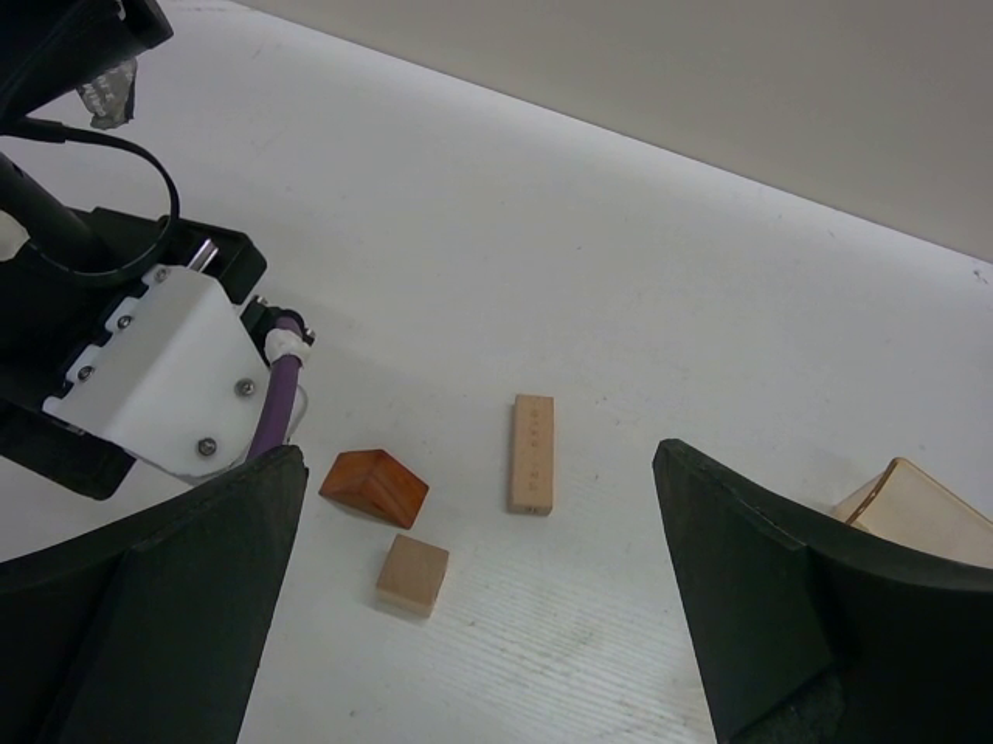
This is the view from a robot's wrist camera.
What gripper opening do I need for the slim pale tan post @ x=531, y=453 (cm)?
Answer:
2.7
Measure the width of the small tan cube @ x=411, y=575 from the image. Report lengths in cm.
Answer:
3.2
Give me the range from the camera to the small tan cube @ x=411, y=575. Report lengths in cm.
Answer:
31.3
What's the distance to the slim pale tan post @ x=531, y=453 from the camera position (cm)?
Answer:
37.4
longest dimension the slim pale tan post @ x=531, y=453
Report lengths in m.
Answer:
0.076
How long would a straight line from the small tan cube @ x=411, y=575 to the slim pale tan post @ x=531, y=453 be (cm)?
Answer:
10.5
